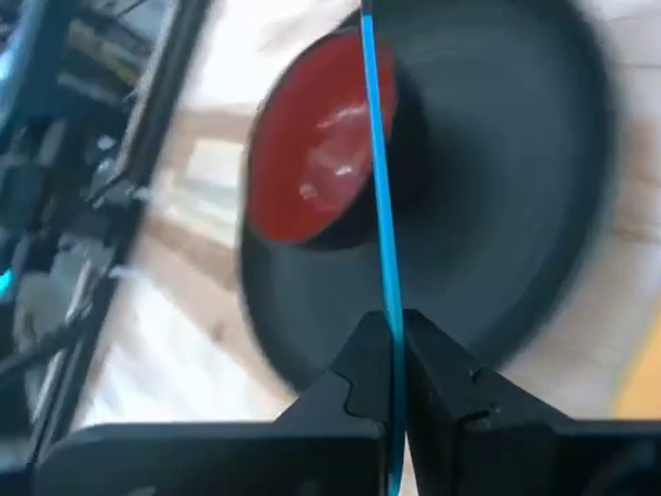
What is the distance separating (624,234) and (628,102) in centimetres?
5.9

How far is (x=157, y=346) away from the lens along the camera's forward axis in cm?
47.0

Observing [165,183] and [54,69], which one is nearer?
[165,183]

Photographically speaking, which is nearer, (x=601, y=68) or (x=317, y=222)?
(x=601, y=68)

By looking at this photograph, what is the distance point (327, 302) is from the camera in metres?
0.282

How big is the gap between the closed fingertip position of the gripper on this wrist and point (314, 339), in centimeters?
17.4

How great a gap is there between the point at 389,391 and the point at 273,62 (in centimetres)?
41.7

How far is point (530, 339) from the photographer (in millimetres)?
173

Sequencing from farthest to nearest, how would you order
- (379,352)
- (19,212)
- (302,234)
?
(19,212) → (302,234) → (379,352)

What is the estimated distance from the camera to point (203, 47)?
1.897ft

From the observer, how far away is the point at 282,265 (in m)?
0.317

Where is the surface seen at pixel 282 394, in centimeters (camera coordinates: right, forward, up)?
(-3.2, 30.7, -10.1)

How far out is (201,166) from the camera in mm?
496

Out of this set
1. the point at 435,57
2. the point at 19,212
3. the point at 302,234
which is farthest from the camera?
the point at 19,212

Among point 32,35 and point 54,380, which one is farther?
point 32,35

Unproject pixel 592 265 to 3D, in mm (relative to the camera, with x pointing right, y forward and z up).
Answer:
(110, 182, -7)

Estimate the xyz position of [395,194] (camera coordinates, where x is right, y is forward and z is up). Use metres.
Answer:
(0.031, 0.209, 0.025)

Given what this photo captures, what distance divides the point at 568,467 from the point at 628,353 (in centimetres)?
16.3

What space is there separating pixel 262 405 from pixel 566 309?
22.0cm

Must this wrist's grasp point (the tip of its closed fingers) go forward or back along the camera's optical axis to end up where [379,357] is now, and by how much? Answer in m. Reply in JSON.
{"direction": "back", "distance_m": 0.031}

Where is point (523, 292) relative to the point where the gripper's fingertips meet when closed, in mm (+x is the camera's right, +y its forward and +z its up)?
(69, 82, 0)

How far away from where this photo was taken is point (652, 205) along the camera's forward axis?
6.72 inches

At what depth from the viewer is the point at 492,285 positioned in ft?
0.676

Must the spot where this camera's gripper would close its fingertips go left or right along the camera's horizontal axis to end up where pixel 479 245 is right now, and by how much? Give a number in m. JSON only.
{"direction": "right", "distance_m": 0.058}

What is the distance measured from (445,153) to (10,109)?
2.970ft

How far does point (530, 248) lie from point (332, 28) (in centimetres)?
26.6

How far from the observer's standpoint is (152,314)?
19.60 inches
